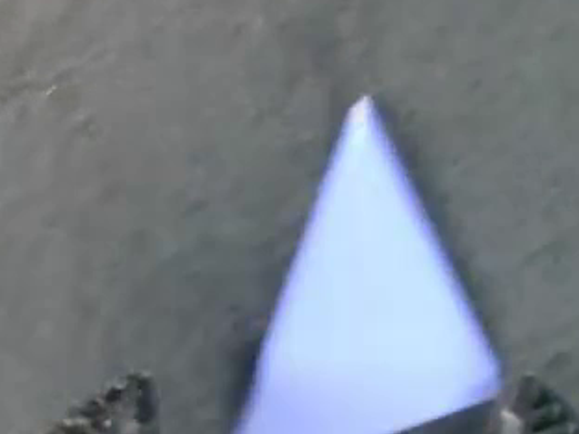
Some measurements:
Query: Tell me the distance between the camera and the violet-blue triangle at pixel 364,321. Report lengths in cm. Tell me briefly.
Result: 13.7 centimetres, roughly.
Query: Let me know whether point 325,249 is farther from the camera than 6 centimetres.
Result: Yes.
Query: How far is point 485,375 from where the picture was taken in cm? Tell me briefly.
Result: Maybe 14.1 centimetres.
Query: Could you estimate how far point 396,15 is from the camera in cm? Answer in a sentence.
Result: It's about 12.0 centimetres away.
